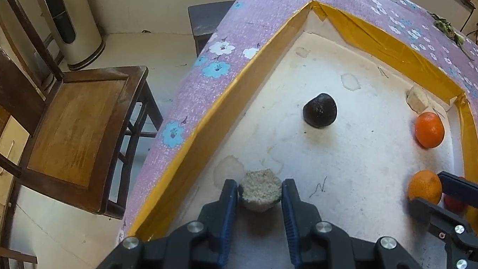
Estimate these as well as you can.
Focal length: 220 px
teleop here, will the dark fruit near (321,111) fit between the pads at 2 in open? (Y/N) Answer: Y
